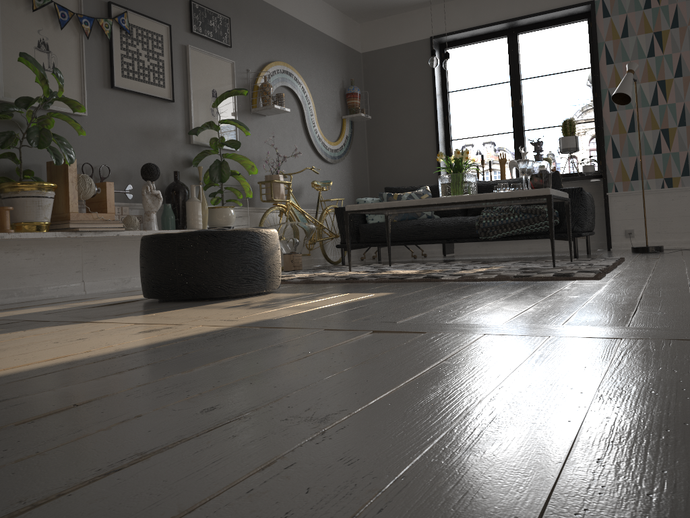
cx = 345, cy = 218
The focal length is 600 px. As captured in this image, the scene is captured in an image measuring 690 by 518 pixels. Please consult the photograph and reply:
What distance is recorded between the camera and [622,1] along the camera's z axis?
242 inches

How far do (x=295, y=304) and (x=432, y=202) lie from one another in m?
1.78

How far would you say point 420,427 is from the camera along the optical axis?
811mm

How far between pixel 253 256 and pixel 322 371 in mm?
1806

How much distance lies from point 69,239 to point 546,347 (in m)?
3.31

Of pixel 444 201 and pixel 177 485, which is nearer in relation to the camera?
pixel 177 485

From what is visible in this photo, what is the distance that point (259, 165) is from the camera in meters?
5.57

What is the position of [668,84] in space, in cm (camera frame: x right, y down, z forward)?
(323, -133, 594)

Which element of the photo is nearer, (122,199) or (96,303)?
(96,303)

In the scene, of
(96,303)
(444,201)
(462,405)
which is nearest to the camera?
(462,405)

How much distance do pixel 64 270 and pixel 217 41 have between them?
241 centimetres

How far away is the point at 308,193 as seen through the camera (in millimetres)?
6292

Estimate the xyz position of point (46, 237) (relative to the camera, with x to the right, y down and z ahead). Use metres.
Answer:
(-1.66, 0.10, 3.32)

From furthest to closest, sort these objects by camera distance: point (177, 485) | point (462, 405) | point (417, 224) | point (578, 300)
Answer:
1. point (417, 224)
2. point (578, 300)
3. point (462, 405)
4. point (177, 485)

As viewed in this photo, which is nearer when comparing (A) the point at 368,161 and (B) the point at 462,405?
(B) the point at 462,405

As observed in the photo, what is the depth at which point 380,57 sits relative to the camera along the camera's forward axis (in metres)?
7.48

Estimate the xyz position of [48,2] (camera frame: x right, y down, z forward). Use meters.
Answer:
(-1.84, -1.34, 3.69)

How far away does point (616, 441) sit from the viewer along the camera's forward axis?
71cm

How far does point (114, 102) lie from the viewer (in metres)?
4.15

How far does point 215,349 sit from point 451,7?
6408 mm

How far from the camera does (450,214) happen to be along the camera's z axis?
5.85 metres

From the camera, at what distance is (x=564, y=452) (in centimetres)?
69

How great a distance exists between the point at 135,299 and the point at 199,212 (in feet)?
4.38
